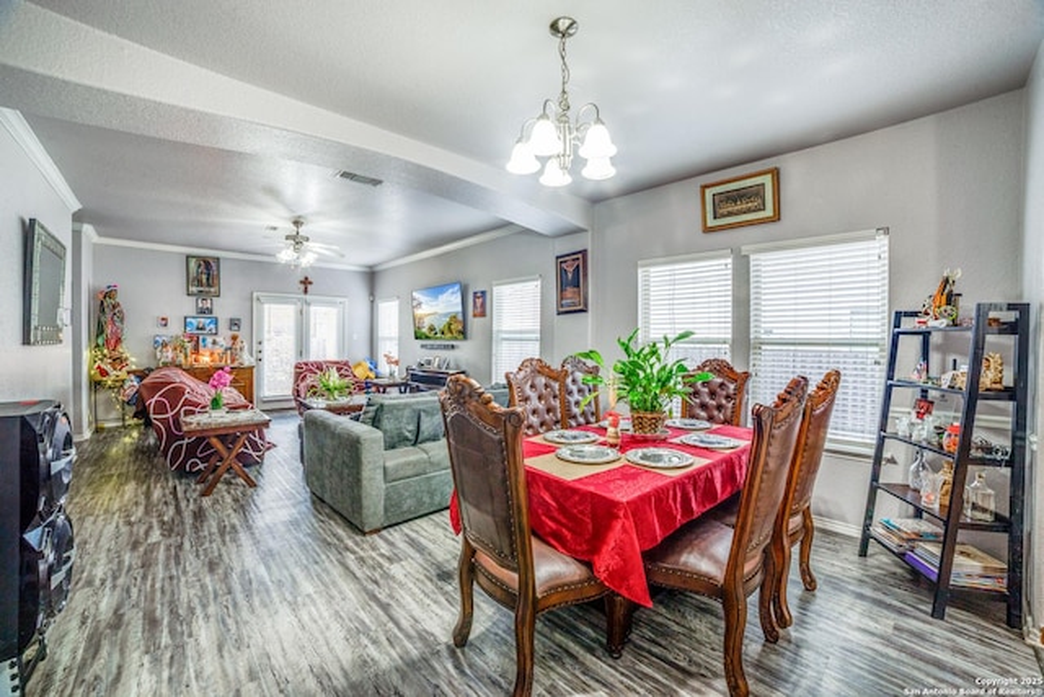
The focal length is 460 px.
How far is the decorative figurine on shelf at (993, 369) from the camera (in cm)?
232.6
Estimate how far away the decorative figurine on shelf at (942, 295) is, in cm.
250.4
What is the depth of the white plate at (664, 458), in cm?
207.6
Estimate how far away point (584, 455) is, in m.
2.105
